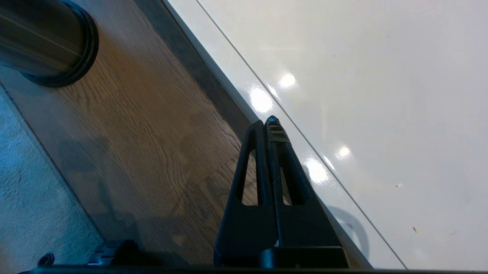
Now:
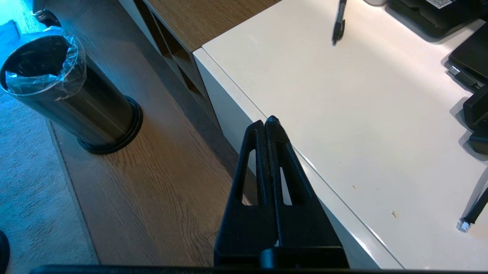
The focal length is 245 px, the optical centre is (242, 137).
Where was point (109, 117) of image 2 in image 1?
[44, 40]
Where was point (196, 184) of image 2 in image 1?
[179, 123]
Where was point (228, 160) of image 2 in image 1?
[215, 92]
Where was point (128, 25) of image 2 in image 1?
out of view
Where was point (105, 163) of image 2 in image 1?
[62, 98]
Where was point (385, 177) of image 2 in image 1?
[474, 212]
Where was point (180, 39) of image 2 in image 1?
out of view
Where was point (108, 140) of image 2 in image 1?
[60, 68]
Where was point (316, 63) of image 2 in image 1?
out of view
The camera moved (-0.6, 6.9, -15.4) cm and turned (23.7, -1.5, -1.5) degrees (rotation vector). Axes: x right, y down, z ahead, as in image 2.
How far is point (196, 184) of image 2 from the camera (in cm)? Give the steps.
Same point in image 1: (179, 123)
Lens distortion: small
With the camera's turn undone = (179, 123) rotated by (-23.7, 1.5, 1.5) degrees = (181, 226)
Disparity in y = 226 − 184 = 42 px
Pixels from centre = 226 − 137 = 89 px
Depth = (focal length × move down − pixels from centre × move ahead) ÷ disparity = (245 × 6.9 − 89 × (-15.4)) ÷ 42 = (1690.5 − (-1370.6)) ÷ 42 = 3061.1 ÷ 42 = 72.9 cm
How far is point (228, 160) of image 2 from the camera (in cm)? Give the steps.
Same point in image 1: (215, 92)
Lens distortion: small
With the camera's turn undone = (215, 92) rotated by (-23.7, 1.5, 1.5) degrees = (221, 194)
Disparity in y = 194 − 160 = 34 px
Pixels from centre = 194 − 137 = 57 px
Depth = (focal length × move down − pixels from centre × move ahead) ÷ disparity = (245 × 6.9 − 57 × (-15.4)) ÷ 34 = (1690.5 − (-877.8)) ÷ 34 = 2568.3 ÷ 34 = 75.5 cm
